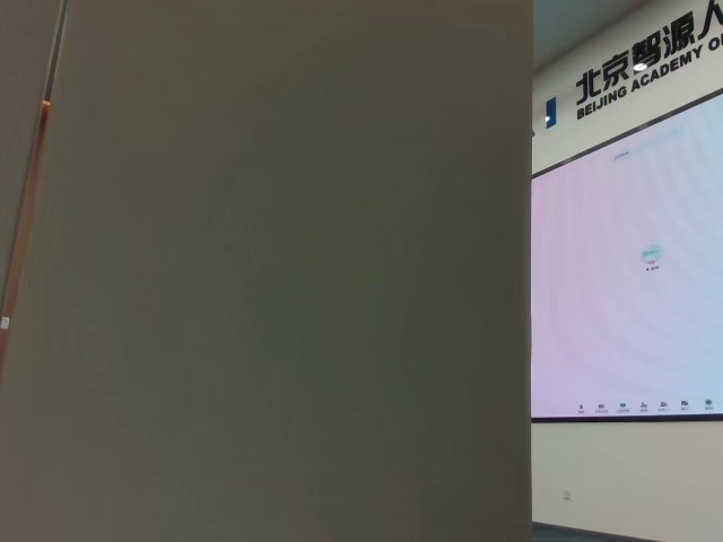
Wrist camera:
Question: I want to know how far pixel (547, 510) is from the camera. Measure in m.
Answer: 5.836

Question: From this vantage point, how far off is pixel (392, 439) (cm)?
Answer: 50.8

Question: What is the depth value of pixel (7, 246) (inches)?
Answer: 16.2

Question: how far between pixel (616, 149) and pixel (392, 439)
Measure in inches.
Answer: 212.8

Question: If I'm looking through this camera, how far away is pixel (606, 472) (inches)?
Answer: 215.9

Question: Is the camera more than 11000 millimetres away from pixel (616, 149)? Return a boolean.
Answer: false

